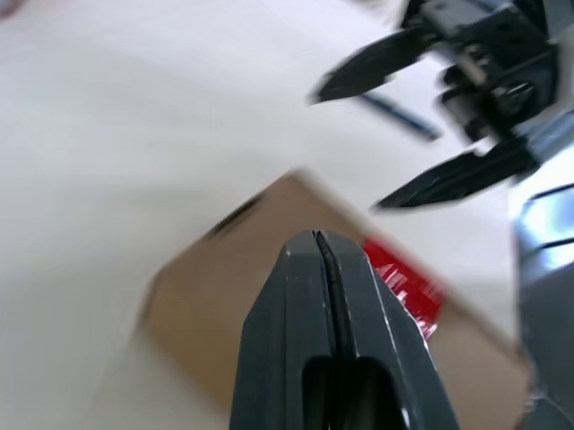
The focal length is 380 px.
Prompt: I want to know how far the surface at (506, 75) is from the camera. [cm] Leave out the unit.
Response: 16.1

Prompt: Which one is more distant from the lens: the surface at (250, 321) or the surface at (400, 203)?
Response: surface at (400, 203)

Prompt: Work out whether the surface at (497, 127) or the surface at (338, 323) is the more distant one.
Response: surface at (497, 127)

